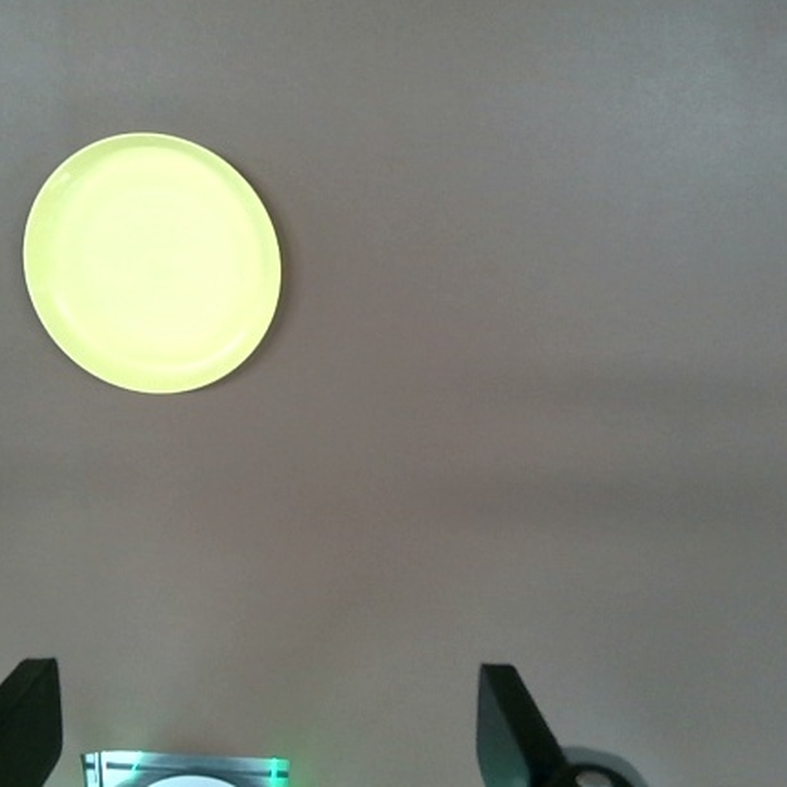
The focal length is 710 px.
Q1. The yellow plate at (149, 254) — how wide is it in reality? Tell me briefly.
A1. Around 18.6 centimetres across.

